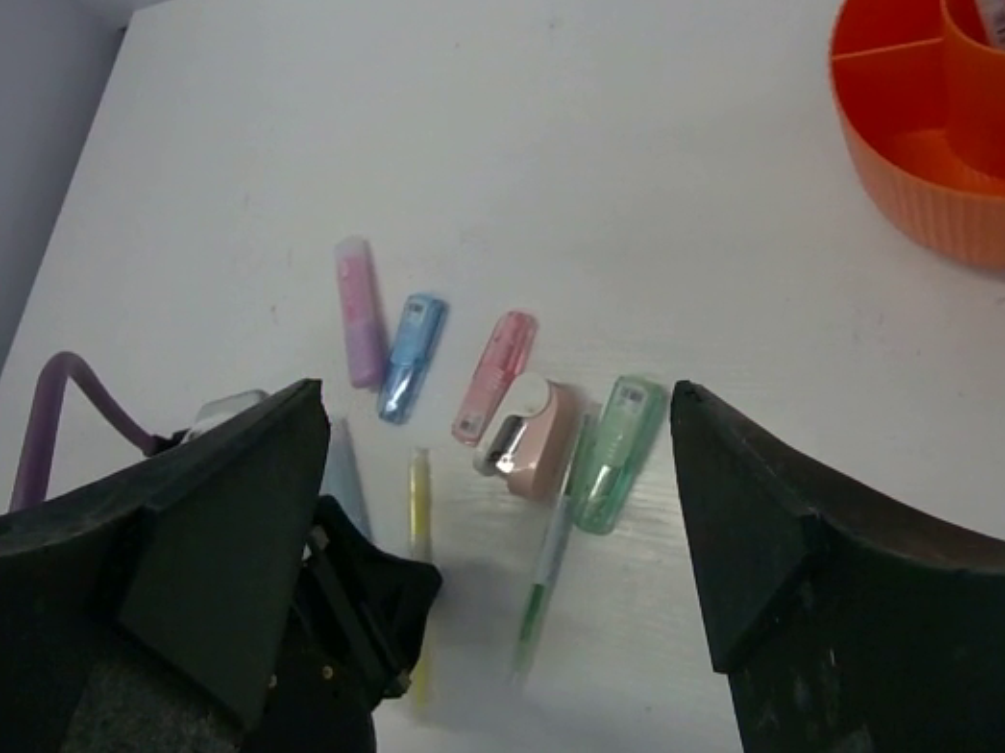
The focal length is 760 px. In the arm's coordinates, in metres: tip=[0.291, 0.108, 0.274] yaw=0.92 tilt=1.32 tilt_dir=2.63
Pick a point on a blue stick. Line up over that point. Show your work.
Blue stick: at (410, 358)
Spot straight below the gripper: (786, 534)
Error right in the picture ≈ -0.215 m
Error up in the picture ≈ 0.119 m
Picture right, in the arm's axes = (cos(yaw), sin(yaw)) = (cos(0.92), sin(0.92)) = (0.606, 0.796)
Picture up, in the arm's axes = (-sin(yaw), cos(yaw)) = (-0.796, 0.606)
Move = error right * picture right + error up * picture up = -0.215 * (0.606, 0.796) + 0.119 * (-0.796, 0.606) = (-0.225, -0.099) m
Target = tip + move = (0.291, 0.108) + (-0.225, -0.099) = (0.066, 0.009) m
Distance to move = sqrt((-0.225)^2 + (-0.099)^2) = 0.246 m
Lined up to begin with (within 0.02 m)? 0.246 >= 0.02, so no
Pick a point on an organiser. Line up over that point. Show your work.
Organiser: at (971, 214)
Spot straight below the gripper: (786, 534)
Error right in the picture ≈ 0.100 m
Error up in the picture ≈ 0.103 m
Picture right, in the arm's axes = (cos(yaw), sin(yaw)) = (cos(0.92), sin(0.92)) = (0.606, 0.796)
Picture up, in the arm's axes = (-sin(yaw), cos(yaw)) = (-0.796, 0.606)
Move = error right * picture right + error up * picture up = 0.100 * (0.606, 0.796) + 0.103 * (-0.796, 0.606) = (-0.021, 0.142) m
Target = tip + move = (0.291, 0.108) + (-0.021, 0.142) = (0.270, 0.250) m
Distance to move = sqrt((-0.021)^2 + 0.142^2) = 0.144 m
Lined up to begin with (within 0.02 m)? 0.144 >= 0.02, so no
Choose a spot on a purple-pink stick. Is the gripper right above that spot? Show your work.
Purple-pink stick: at (360, 314)
Spot straight below the gripper: (786, 534)
Error right in the picture ≈ -0.256 m
Error up in the picture ≈ 0.157 m
Picture right, in the arm's axes = (cos(yaw), sin(yaw)) = (cos(0.92), sin(0.92)) = (0.606, 0.796)
Picture up, in the arm's axes = (-sin(yaw), cos(yaw)) = (-0.796, 0.606)
Move = error right * picture right + error up * picture up = -0.256 * (0.606, 0.796) + 0.157 * (-0.796, 0.606) = (-0.280, -0.109) m
Target = tip + move = (0.291, 0.108) + (-0.280, -0.109) = (0.011, -0.001) m
Distance to move = sqrt((-0.280)^2 + (-0.109)^2) = 0.300 m
Lined up (within 0.02 m)? 0.300 >= 0.02, so no
